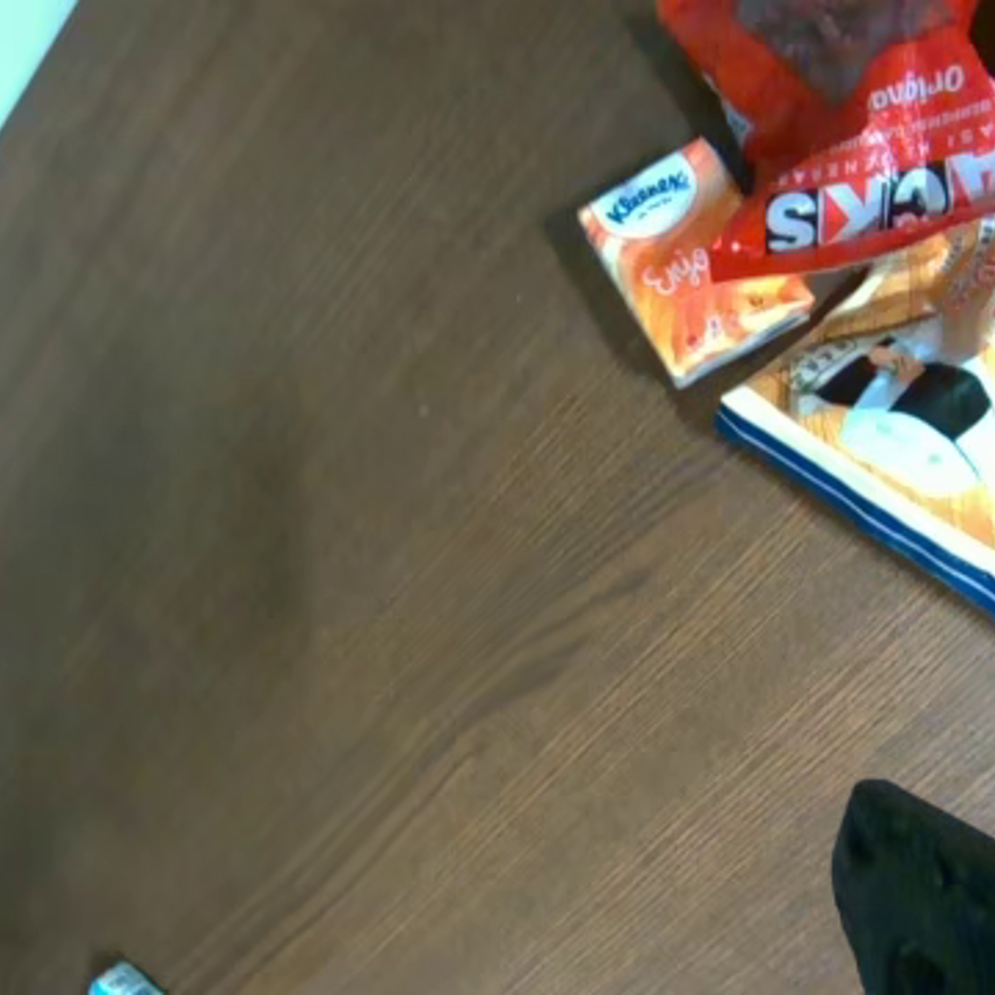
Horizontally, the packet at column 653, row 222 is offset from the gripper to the right.
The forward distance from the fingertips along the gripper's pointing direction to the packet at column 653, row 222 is 0.26 metres.
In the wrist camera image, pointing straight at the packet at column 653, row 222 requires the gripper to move up.
